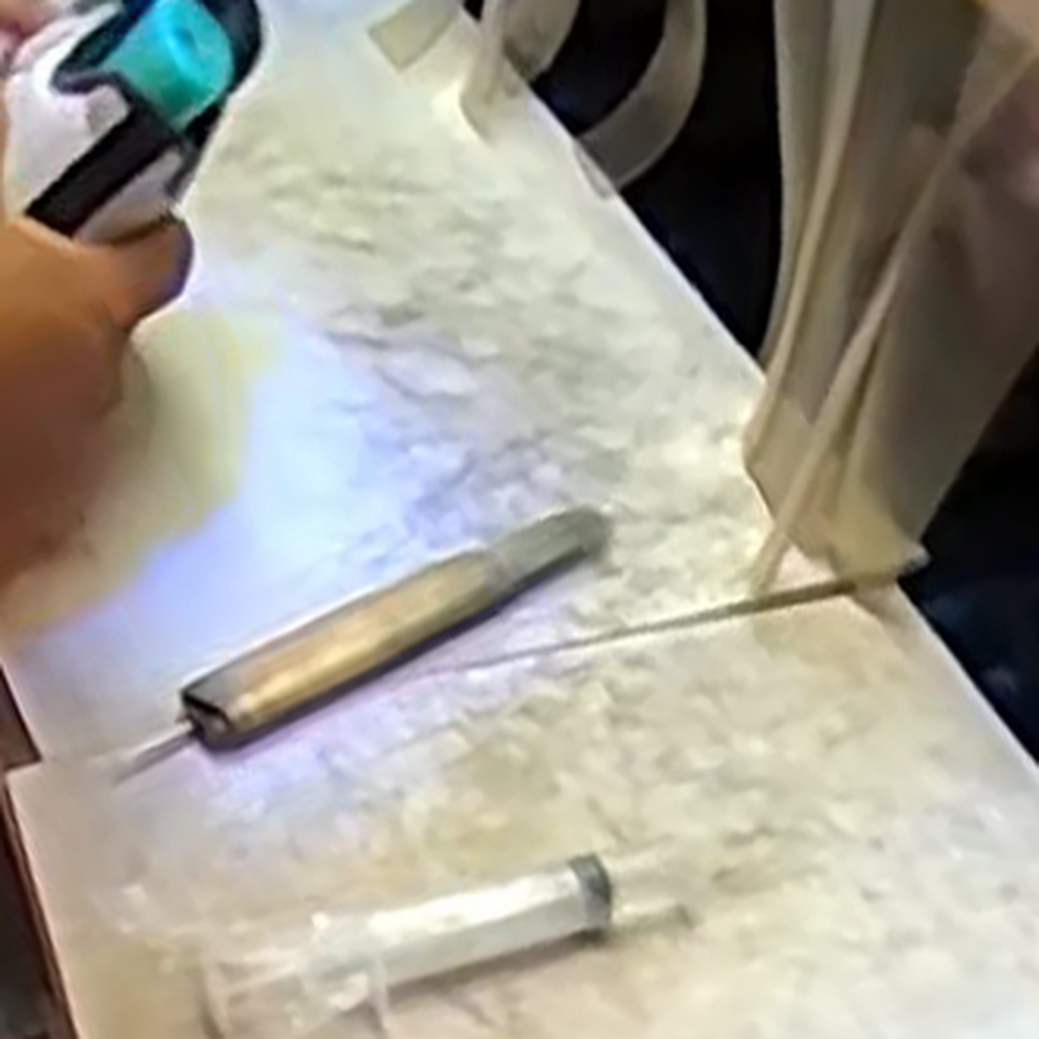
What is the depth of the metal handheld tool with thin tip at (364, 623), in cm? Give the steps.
Endpoints: (117, 764), (608, 516)
True span ~ 17.4 cm
Span in pixels = sqrt((608 - 117)**2 + (764 - 516)**2) = 550 px
Focal length ~ 2220 px
Distance from the camera = focal length * true span / span in pixels = 2220 * 17.4 / 550 = 70.2 cm
